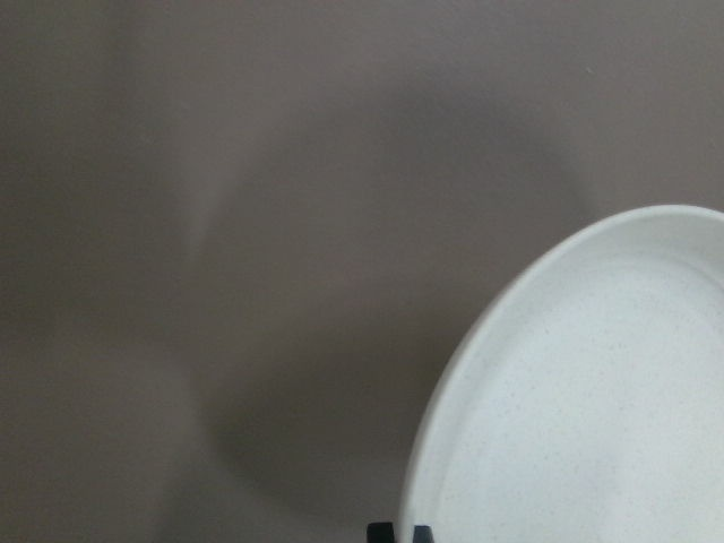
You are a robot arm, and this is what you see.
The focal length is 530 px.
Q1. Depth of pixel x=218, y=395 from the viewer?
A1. 20.7 cm, roughly.

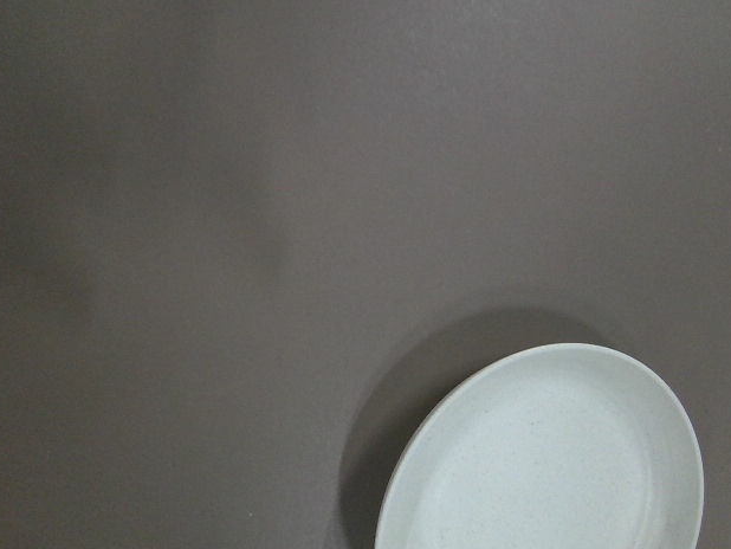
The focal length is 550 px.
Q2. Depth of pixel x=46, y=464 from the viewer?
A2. 23.1 cm, roughly.

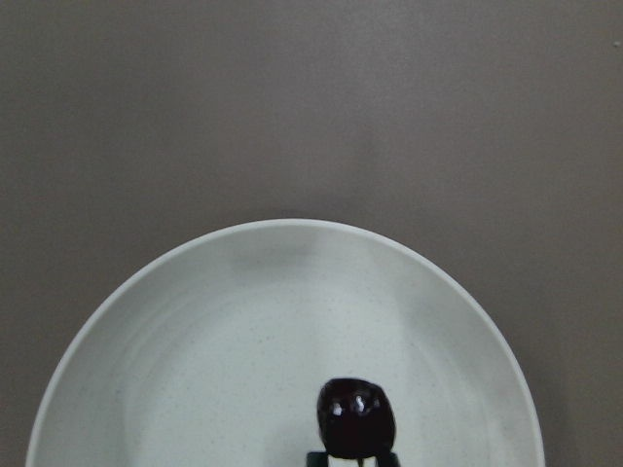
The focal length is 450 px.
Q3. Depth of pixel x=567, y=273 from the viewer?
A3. 22.1 cm, roughly.

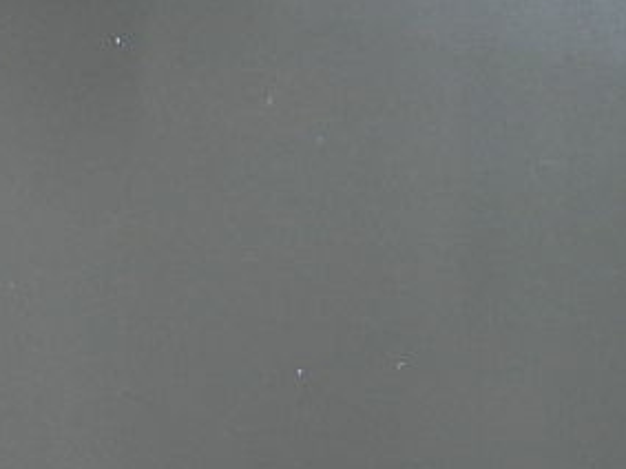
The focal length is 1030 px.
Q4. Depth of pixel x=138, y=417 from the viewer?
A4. 35.7 cm, roughly.

